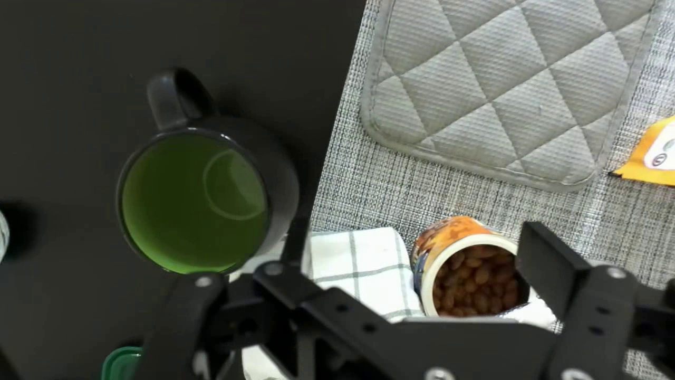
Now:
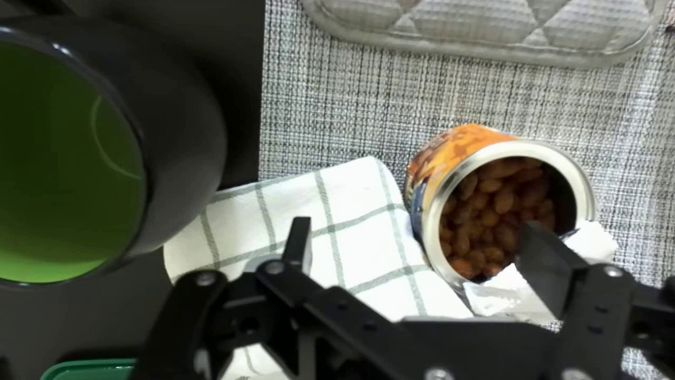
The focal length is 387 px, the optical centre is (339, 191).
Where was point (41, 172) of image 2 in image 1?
[176, 204]
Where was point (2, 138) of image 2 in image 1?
[166, 180]
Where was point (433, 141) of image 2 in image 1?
[437, 224]
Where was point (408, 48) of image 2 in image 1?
[427, 158]
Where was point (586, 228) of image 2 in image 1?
[535, 302]
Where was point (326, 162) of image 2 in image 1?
[357, 226]
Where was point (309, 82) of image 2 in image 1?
[355, 169]
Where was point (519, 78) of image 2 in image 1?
[503, 190]
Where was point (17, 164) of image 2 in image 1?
[168, 197]
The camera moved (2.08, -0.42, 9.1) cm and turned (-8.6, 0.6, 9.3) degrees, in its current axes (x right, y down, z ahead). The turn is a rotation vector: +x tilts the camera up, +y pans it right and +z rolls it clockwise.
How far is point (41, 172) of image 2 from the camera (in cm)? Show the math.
Match in image 1: (176, 204)
Lens distortion: small
With the camera's turn undone = (176, 204) rotated by (8.6, -0.6, -9.3) degrees = (171, 173)
Disparity in x = 171 - 41 = 130 px
Pixels from centre = 171 - 339 = -168 px
Depth = (focal length × move right - pixels from centre × move ahead) / disparity = (387 × 2.08 - (-168) × 9.1) / 130 = (804.96 - (-1528.8)) / 130 = 2333.76 / 130 = 18.0 cm
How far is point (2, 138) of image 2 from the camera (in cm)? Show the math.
Match in image 1: (166, 180)
Lens distortion: small
With the camera's turn undone = (166, 180) rotated by (8.6, -0.6, -9.3) degrees = (155, 150)
Disparity in x = 155 - 2 = 153 px
Pixels from centre = 155 - 339 = -184 px
Depth = (focal length × move right - pixels from centre × move ahead) / disparity = (387 × 2.08 - (-184) × 9.1) / 153 = (804.96 - (-1674.4)) / 153 = 2479.36 / 153 = 16.2 cm
